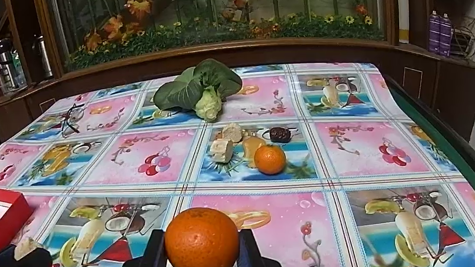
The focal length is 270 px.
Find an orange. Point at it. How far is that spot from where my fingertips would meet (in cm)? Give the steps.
Where the fingertips would meet: at (201, 244), depth ≈ 12.9 cm
Orange: at (201, 240), depth ≈ 10.0 cm
Forward = object depth - fingertip depth = 10.0 - 12.9 = -2.9 cm
Right of the fingertips ≈ 0.0 cm
Down from the fingertips ≈ -1.0 cm
Straight-line distance = √(forward² + right² + down²) = √((-2.9)² + 0.0² + (-1.0)²) = 3.1 cm
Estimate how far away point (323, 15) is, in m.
0.995
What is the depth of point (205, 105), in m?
0.366
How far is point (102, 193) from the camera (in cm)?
27.4
